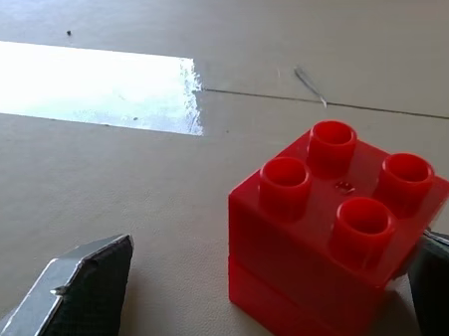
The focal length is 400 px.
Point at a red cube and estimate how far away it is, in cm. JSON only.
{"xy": [330, 220], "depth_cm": 7.5}
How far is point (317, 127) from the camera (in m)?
0.086
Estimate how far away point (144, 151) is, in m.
0.133
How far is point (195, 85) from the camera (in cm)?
16.0
